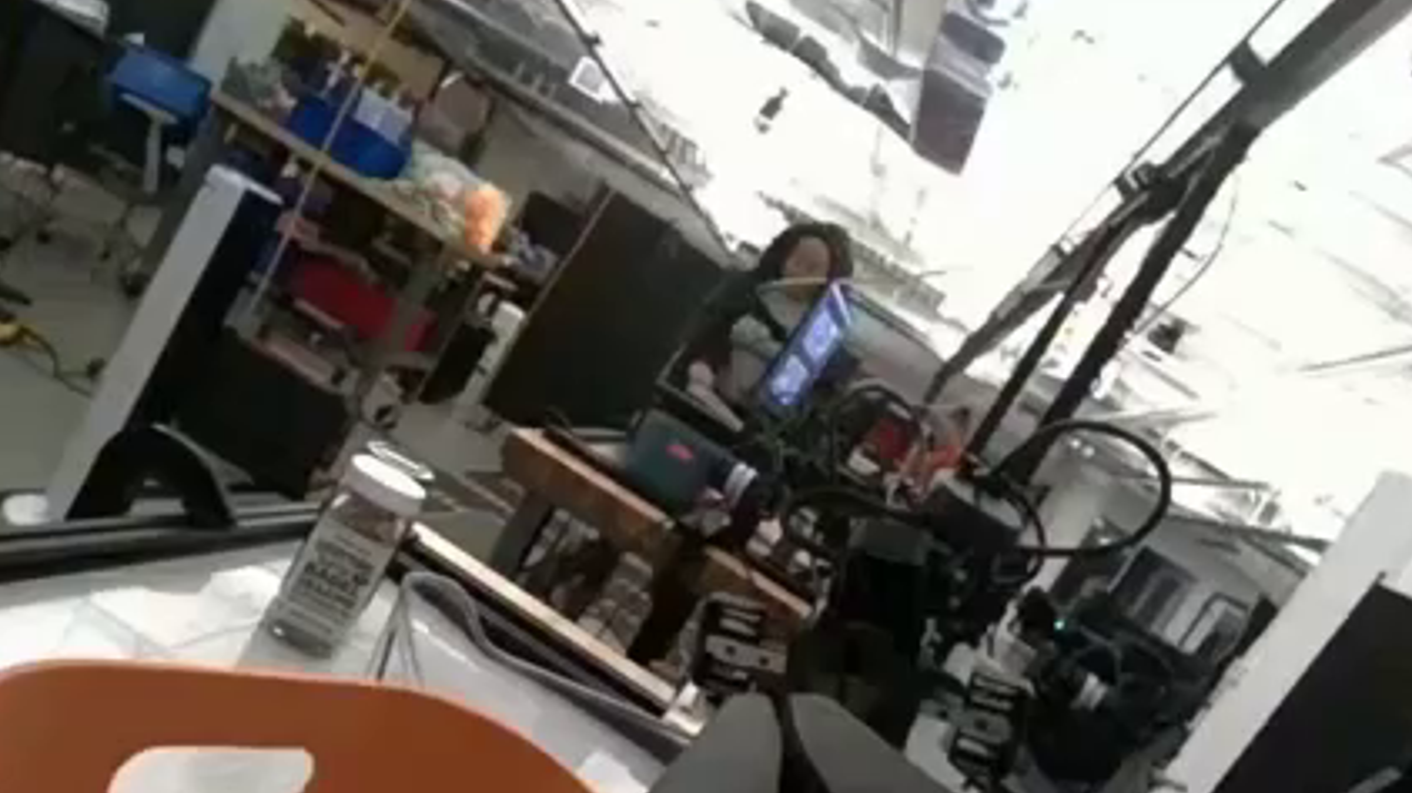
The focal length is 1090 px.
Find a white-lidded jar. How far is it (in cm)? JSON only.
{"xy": [332, 580], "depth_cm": 64.4}
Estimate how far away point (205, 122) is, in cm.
444.0
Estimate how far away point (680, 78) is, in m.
4.802
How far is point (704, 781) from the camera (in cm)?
8.2
